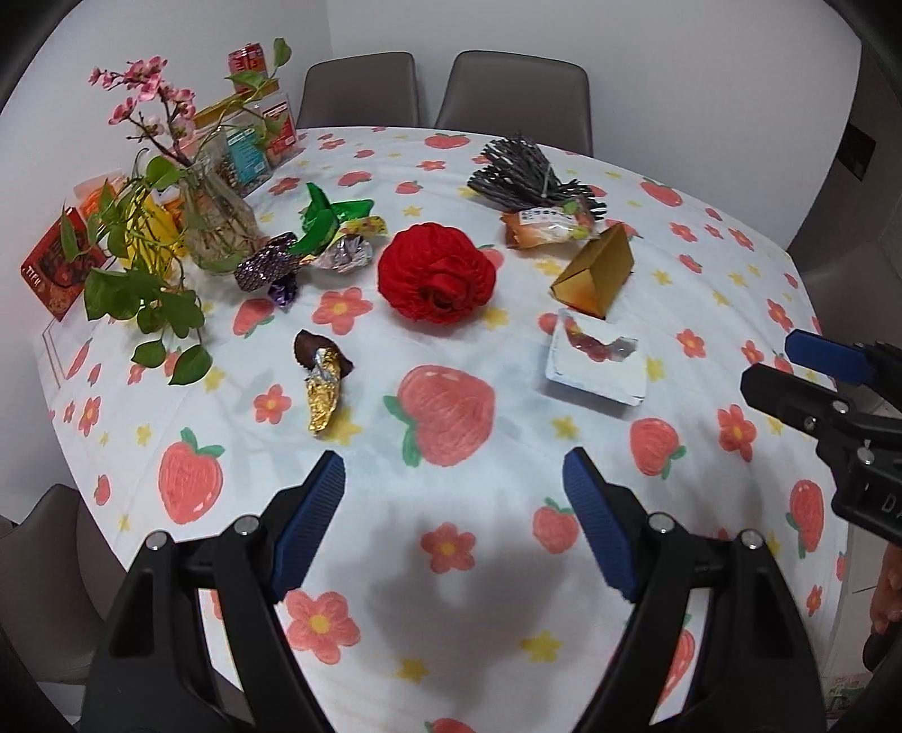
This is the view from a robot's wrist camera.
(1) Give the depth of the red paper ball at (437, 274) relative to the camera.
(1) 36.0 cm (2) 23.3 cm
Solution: 2
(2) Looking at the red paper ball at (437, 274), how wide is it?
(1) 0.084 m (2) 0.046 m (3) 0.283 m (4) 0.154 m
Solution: 1
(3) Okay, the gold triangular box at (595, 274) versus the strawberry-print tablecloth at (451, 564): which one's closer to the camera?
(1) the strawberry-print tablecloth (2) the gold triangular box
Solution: 1
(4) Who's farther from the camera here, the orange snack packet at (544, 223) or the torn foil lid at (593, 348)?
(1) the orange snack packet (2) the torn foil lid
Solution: 1
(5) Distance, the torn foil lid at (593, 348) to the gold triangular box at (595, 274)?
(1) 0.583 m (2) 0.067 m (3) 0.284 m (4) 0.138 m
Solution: 2
